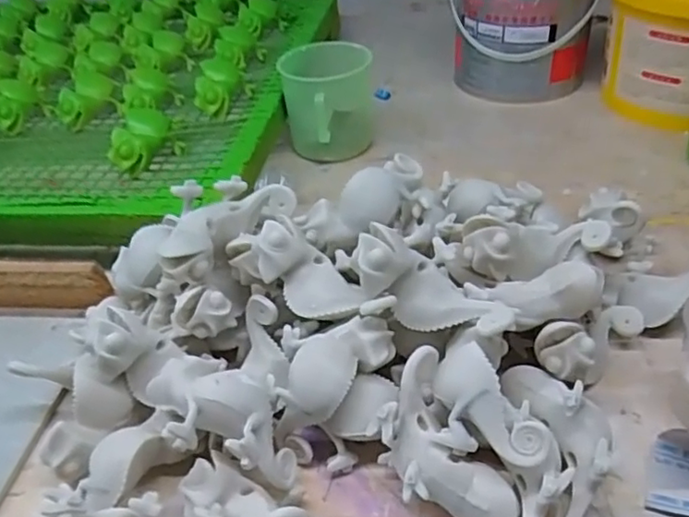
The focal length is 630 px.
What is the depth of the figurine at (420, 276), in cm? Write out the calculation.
Opposite edges: (358, 236), (501, 332)
Real size ≈ 10.3 cm
Size in the image = sqrt((501 - 358)^2 + (332 - 236)^2) = 172 px
Distance = focal length * real size / size in the image = 630 * 10.3 / 172 = 37.7 cm
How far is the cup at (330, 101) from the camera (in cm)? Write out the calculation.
Opposite edges: (327, 41), (327, 162)
Real size ≈ 12.8 cm
Size in the image = 162 - 41 = 121 px
Distance = focal length * real size / size in the image = 630 * 12.8 / 121 = 66.6 cm
